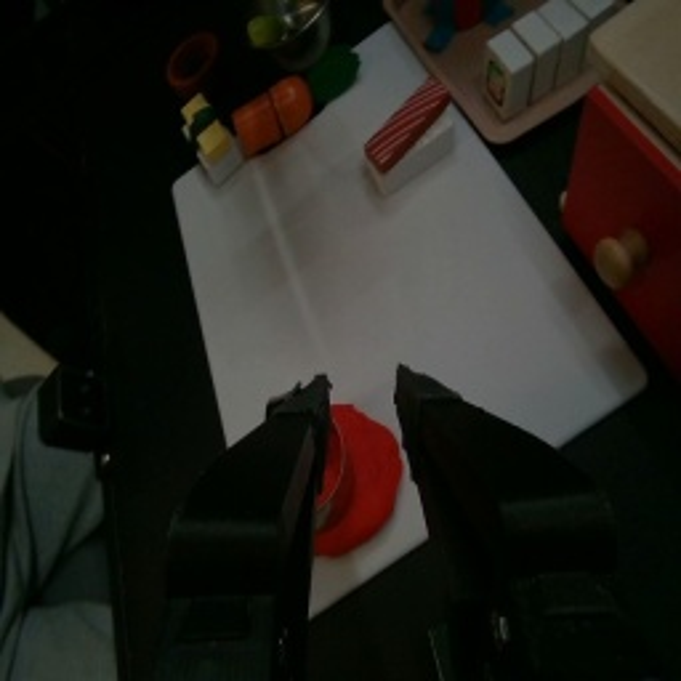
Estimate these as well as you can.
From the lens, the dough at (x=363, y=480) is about 27.5 centimeters away.
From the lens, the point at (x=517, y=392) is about 27.4 centimeters away.
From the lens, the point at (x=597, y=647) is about 6.3 centimeters away.
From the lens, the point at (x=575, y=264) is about 28.9 centimeters away.
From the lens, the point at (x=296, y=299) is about 35.5 centimeters away.
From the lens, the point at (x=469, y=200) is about 33.1 centimeters away.
